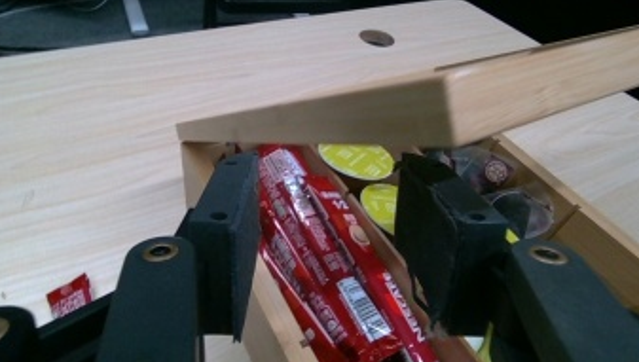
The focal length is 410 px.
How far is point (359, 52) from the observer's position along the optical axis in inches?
21.25

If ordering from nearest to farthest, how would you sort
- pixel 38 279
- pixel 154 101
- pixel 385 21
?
1. pixel 38 279
2. pixel 154 101
3. pixel 385 21

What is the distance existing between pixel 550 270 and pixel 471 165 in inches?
10.12

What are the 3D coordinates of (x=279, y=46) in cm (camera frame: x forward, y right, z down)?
(51.9, -5.1, -17.2)

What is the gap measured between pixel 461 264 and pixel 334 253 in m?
0.159

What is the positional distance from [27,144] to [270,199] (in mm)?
241

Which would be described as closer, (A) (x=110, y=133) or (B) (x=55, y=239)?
(B) (x=55, y=239)

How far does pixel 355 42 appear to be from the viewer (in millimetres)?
558

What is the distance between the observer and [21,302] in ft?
0.813

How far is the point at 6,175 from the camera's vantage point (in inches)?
12.24

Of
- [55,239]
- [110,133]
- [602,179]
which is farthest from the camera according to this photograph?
[602,179]

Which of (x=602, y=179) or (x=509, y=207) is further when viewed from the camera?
(x=602, y=179)

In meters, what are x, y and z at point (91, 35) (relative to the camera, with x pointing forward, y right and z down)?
(1.684, -0.977, -0.627)

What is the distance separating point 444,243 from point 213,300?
0.045 meters

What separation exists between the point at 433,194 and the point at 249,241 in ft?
0.128

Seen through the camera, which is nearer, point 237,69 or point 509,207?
point 509,207

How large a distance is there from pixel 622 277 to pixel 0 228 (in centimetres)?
41.6

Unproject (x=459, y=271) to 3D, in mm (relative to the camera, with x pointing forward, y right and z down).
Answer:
(76, 25, 16)

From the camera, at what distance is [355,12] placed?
628 mm

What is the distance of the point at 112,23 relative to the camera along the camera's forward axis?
177.6cm

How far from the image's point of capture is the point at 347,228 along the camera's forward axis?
0.774 ft

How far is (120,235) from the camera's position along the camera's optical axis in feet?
0.958

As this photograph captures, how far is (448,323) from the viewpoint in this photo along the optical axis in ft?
0.264
